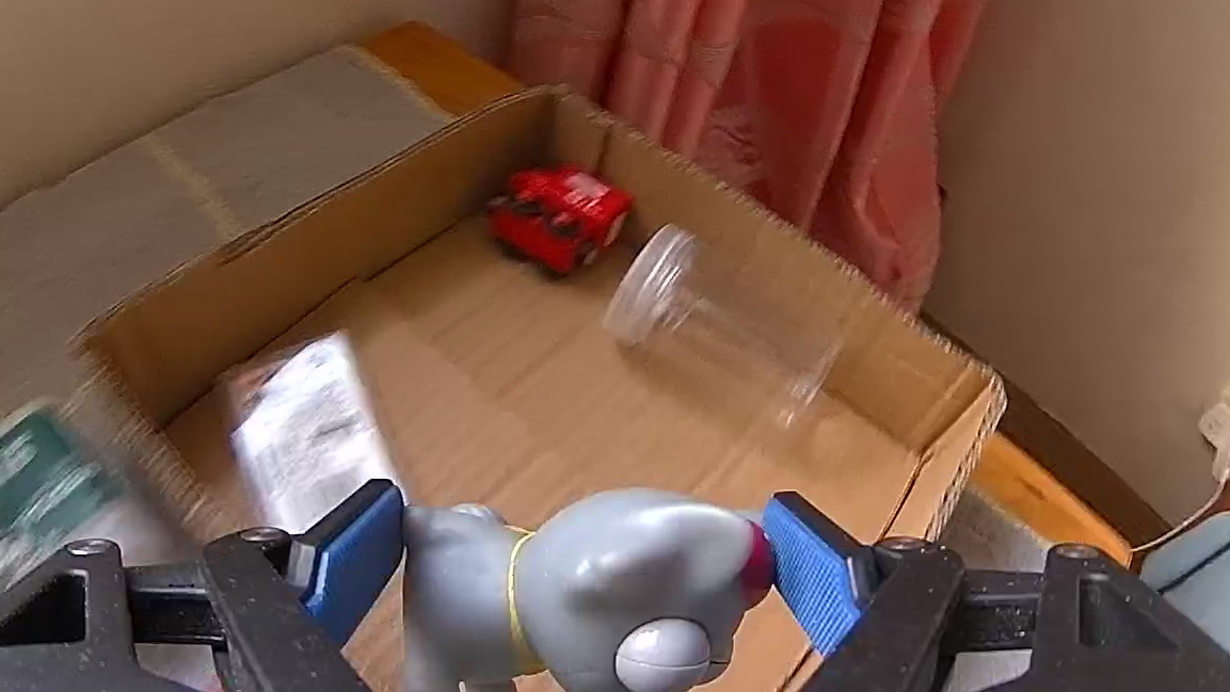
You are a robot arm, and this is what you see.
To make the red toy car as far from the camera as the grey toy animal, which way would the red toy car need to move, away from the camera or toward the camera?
toward the camera
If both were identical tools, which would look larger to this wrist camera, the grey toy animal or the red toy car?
the grey toy animal
